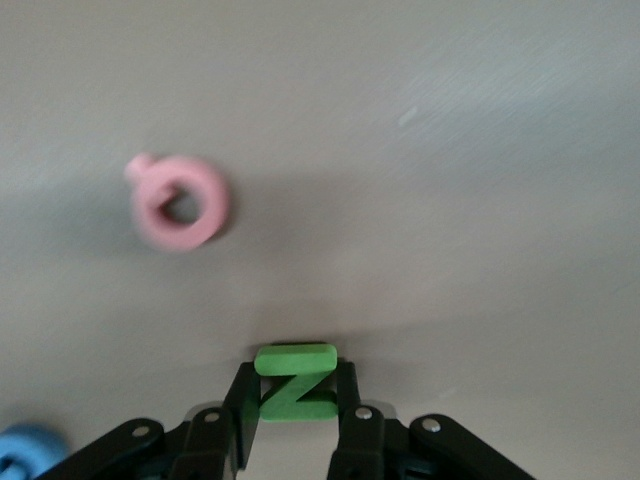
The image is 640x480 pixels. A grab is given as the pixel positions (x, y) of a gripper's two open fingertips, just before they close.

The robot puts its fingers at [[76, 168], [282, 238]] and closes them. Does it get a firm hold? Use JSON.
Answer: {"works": true}

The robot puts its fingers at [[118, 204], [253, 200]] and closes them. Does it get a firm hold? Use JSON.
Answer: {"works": true}

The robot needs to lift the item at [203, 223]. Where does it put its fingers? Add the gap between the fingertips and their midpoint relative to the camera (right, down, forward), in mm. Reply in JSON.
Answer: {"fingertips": [[160, 119], [204, 272]], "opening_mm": 58, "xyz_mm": [-52, -16, 145]}

